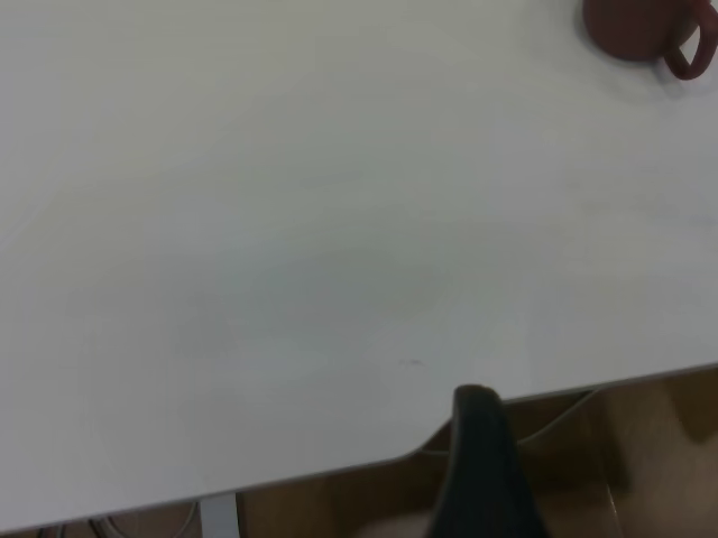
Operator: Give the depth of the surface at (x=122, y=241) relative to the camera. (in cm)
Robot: roughly 52.3 cm
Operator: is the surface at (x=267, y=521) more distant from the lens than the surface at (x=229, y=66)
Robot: yes
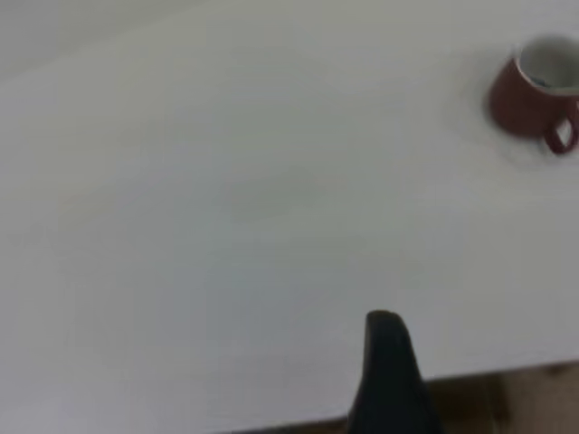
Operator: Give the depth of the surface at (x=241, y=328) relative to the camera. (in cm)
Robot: roughly 57.2 cm
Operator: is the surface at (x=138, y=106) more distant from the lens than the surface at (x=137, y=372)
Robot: yes
